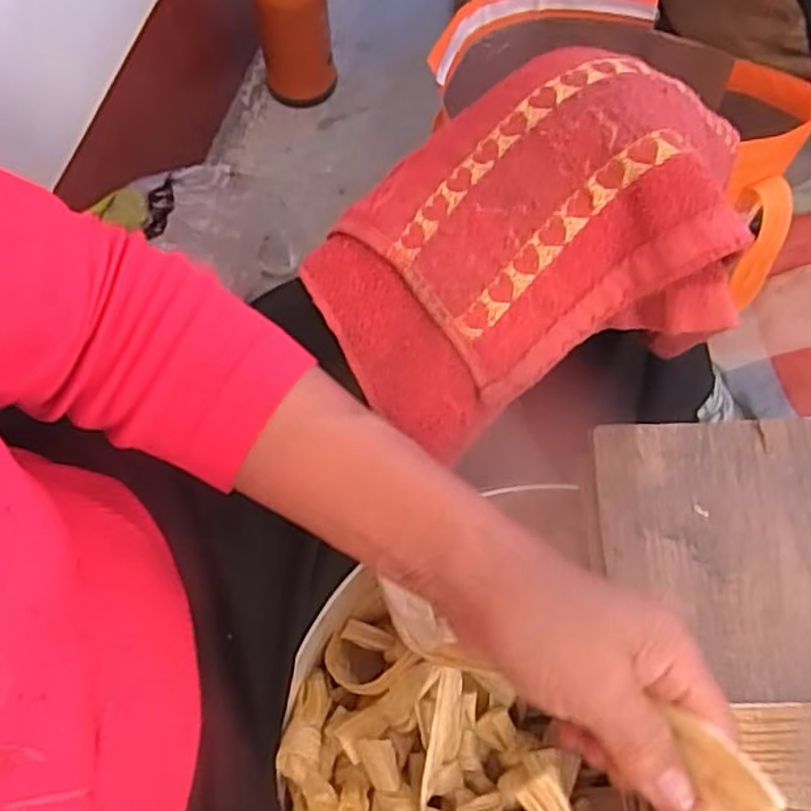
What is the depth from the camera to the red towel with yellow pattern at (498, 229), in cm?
37.5
